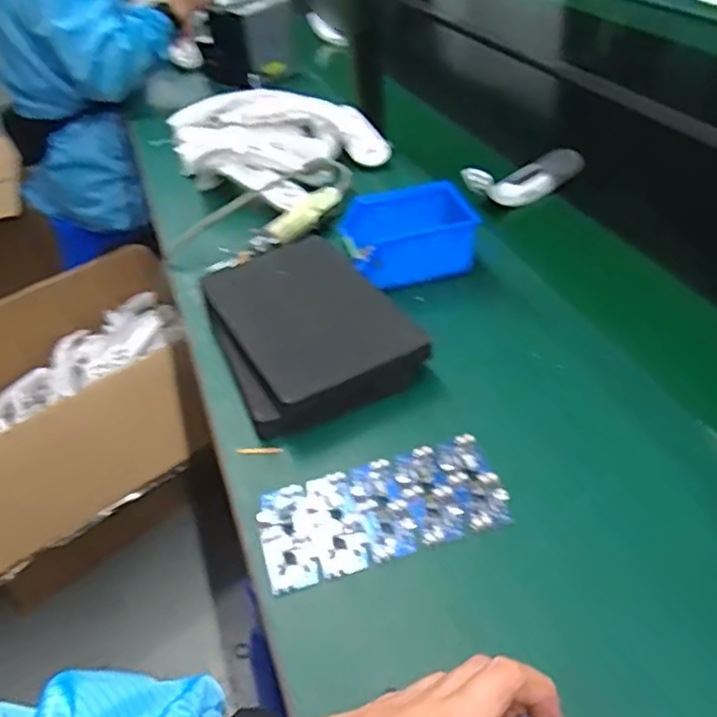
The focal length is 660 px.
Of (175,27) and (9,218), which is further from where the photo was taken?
(9,218)

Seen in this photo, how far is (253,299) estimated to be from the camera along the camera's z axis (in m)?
0.698

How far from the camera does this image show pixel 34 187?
1639mm

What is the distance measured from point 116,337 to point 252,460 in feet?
3.260

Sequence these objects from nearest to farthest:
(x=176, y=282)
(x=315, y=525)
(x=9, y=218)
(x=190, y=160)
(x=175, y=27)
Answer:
(x=315, y=525) < (x=176, y=282) < (x=190, y=160) < (x=175, y=27) < (x=9, y=218)

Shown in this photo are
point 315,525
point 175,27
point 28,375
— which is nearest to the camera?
point 315,525

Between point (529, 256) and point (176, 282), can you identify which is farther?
point (529, 256)

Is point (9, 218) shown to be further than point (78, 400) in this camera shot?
Yes

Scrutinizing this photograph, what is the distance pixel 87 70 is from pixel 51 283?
1.611 feet

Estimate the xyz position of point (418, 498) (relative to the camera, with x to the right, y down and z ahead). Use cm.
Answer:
(4.8, 11.1, 52.6)

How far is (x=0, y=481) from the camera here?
3.689 ft

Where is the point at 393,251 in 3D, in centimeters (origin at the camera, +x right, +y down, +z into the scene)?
(3.8, -11.6, 72.1)

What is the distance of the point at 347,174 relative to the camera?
952 millimetres

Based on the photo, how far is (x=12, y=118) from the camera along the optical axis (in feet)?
4.838

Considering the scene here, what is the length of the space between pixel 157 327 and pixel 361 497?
1043mm

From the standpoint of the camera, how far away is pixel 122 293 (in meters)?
1.601

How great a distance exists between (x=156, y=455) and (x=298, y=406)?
2.365 ft

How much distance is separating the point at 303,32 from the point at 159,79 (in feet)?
1.291

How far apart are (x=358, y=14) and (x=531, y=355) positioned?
146.6 cm

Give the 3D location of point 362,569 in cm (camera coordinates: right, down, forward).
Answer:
(0.3, 15.6, 48.9)

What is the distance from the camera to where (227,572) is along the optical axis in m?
1.452

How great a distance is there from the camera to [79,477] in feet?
3.867

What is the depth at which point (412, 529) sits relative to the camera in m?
0.506
